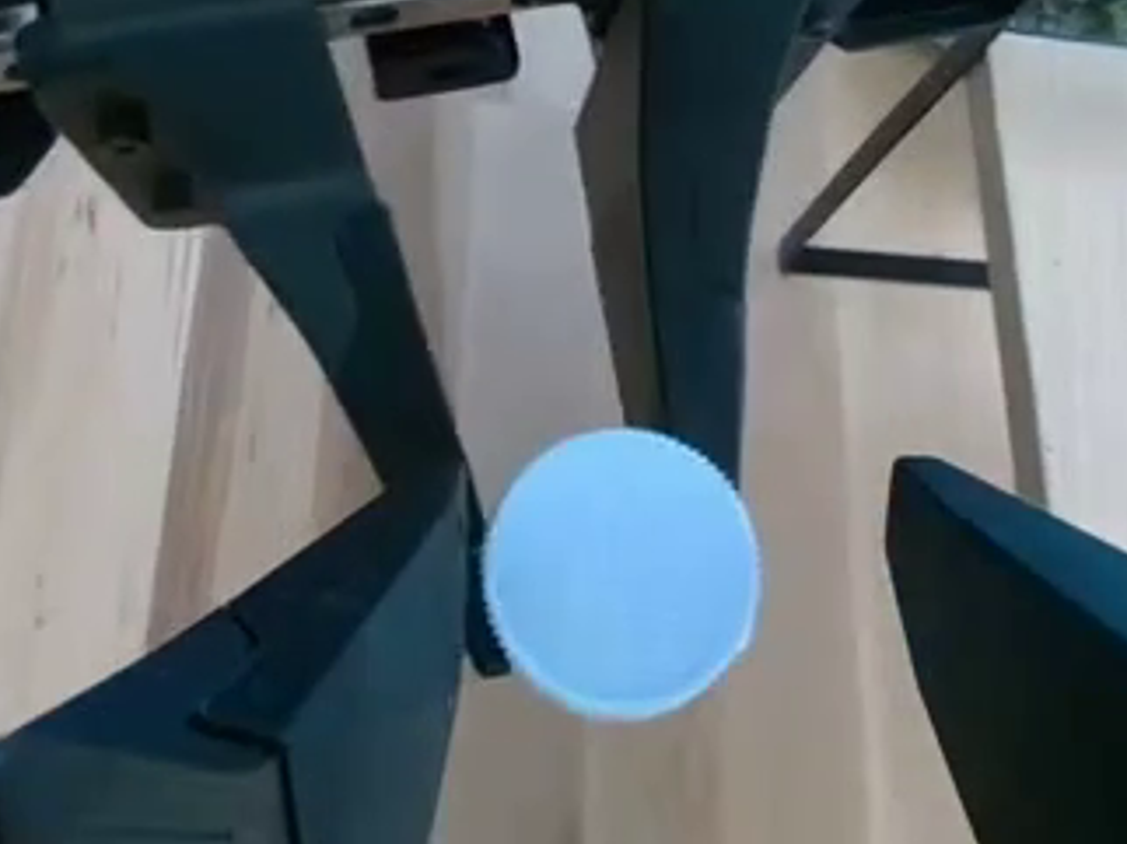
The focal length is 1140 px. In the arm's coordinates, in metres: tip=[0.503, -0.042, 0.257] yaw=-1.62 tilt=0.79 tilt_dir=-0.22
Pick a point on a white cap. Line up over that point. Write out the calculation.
White cap: at (617, 555)
Where the gripper would land: (696, 501)
Gap right in the picture: about -0.009 m
Gap up in the picture: about -0.005 m
Picture right, in the arm's axes = (cos(yaw), sin(yaw)) = (cos(-1.62), sin(-1.62)) = (-0.049, -0.999)
Picture up, in the arm's axes = (-sin(yaw), cos(yaw)) = (0.999, -0.049)
Move = gap right * picture right + gap up * picture up = -0.009 * (-0.049, -0.999) + (-0.005) * (0.999, -0.049) = (-0.005, 0.009) m
Target = tip + move = (0.503, -0.042) + (-0.005, 0.009) = (0.498, -0.033) m
Length of the move = sqrt((-0.005)^2 + 0.009^2) = 0.010 m
Lined up already (within 0.02 m)? 0.010 < 0.02, so yes
